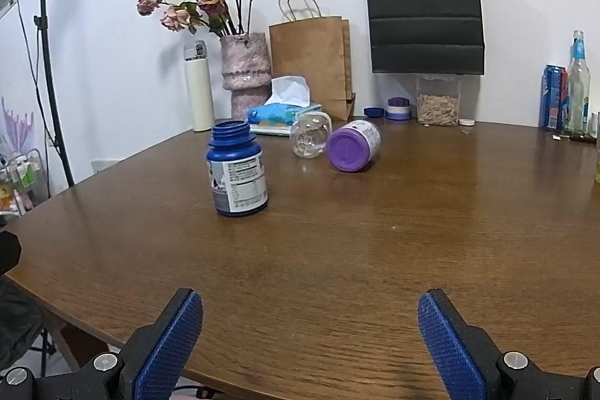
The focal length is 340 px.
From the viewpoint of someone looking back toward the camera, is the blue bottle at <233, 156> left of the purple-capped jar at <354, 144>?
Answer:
No
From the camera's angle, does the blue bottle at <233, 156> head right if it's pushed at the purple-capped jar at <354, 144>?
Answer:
Yes
